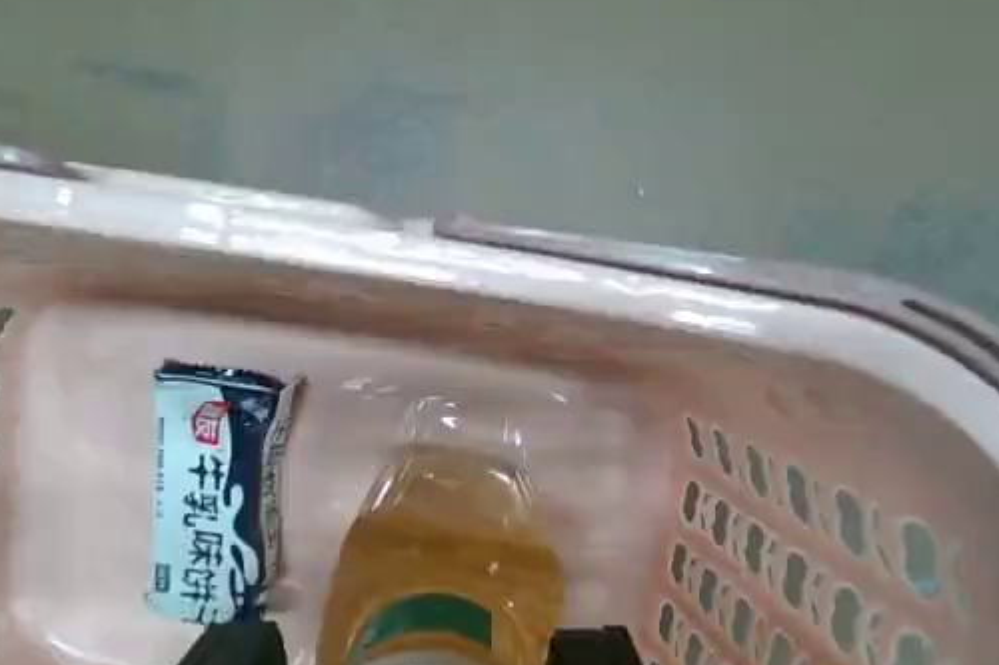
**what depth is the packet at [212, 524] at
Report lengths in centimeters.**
26.2

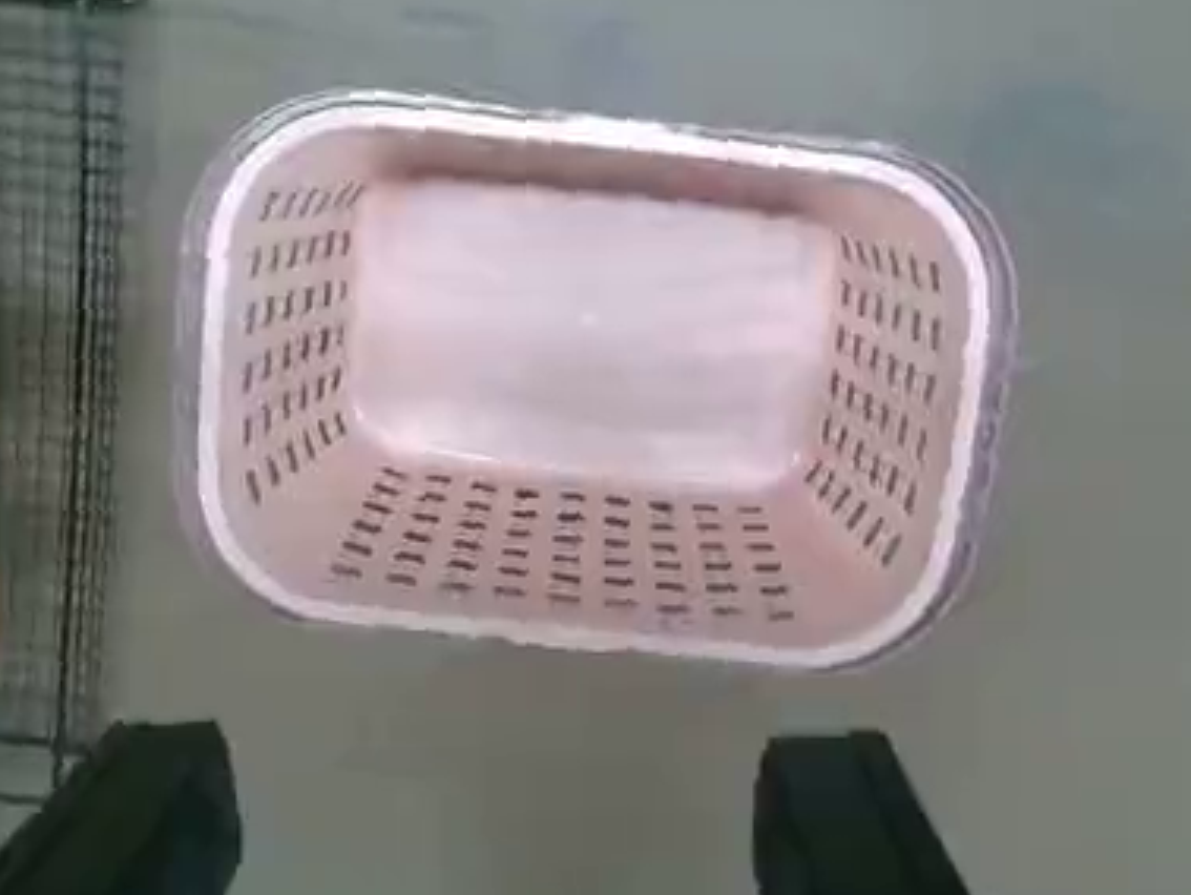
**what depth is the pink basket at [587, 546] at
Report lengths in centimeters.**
54.8

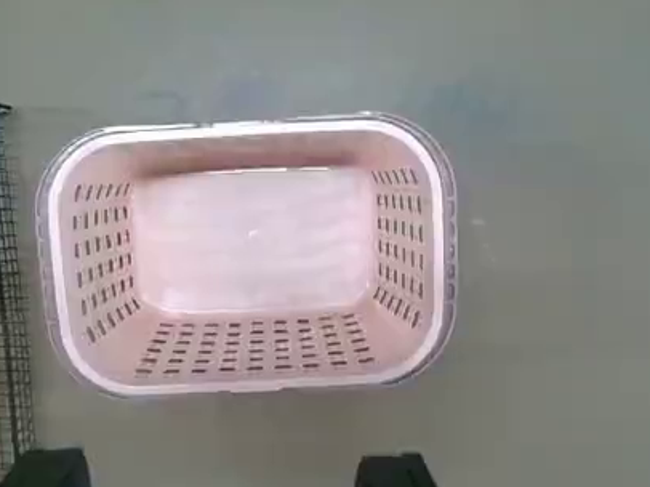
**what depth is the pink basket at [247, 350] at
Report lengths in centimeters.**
53.6

